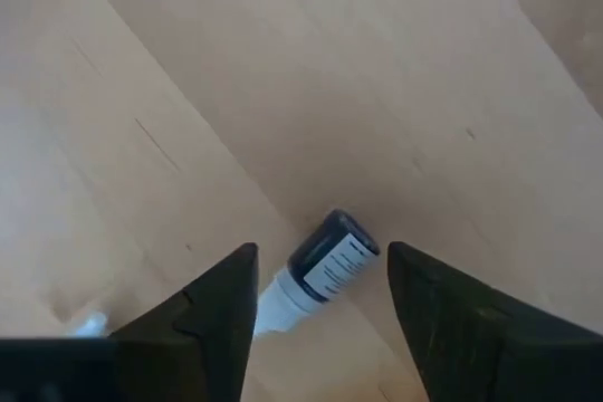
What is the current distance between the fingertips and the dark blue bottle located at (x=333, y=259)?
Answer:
0.7cm
